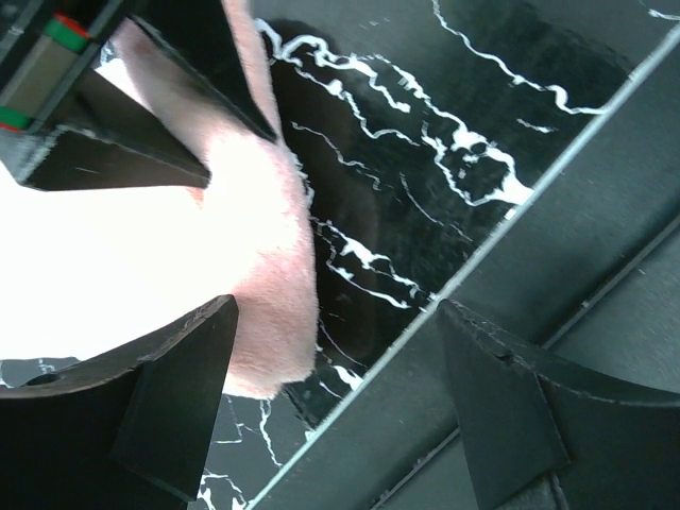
Query: Tell me if the point at (x=222, y=45) is farther away than the point at (x=513, y=259).
A) Yes
B) No
Result: B) No
Query: how far is the point at (x=283, y=362) from the point at (x=124, y=163) in real life
A) 3.8cm
B) 13.1cm
C) 5.7cm
D) 8.7cm
Result: D) 8.7cm
Query: Camera distance of the point at (x=283, y=362)?
A) 35.5cm
B) 15.6cm
C) 10.3cm
D) 23.5cm
Result: B) 15.6cm
